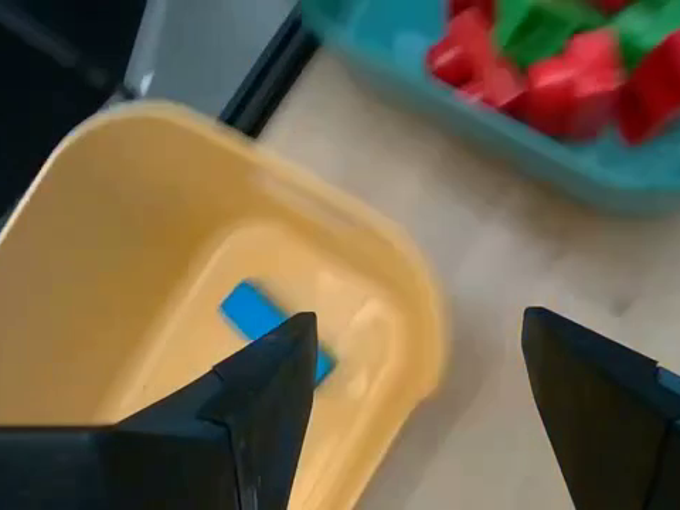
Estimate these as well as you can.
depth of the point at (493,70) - 24.7 cm
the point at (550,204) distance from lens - 26.1 cm
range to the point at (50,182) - 19.7 cm
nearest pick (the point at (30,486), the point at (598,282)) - the point at (30,486)
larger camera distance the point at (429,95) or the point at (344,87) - the point at (344,87)
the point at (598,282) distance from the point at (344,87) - 19.8 cm
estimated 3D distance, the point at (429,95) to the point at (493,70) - 5.4 cm
